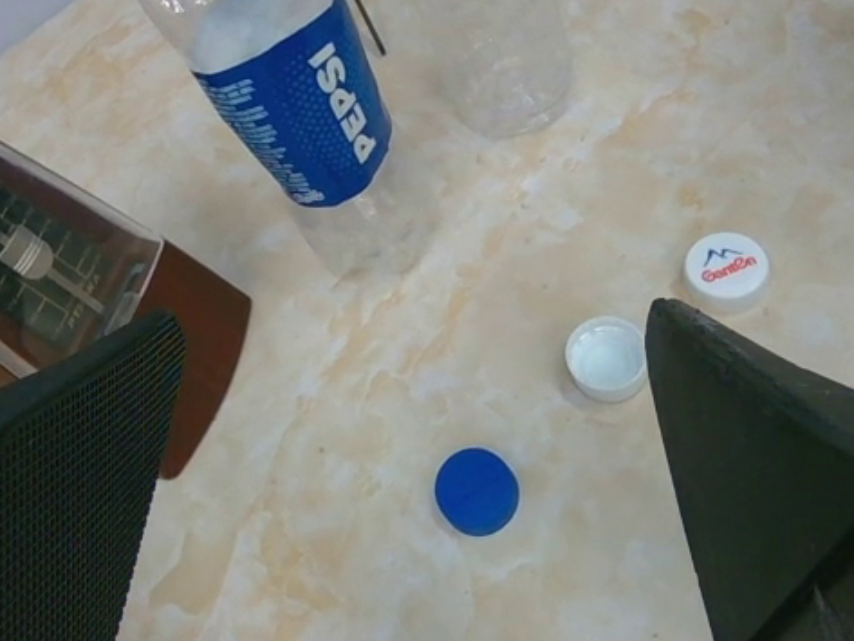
**Scanning the photo bottom row first and moving up, which gets encountered later, the blue cap at (473, 481) or the white cap at (724, 262)?**
the white cap

**Someone behind the camera has a finger on the white cap at (724, 262). Should I tell them to slide it right or left to reach the blue cap at (473, 481)?**
left

**Which way should the white cap at (724, 262) slide to reach the farther side edge of the photo, right or left?**
left

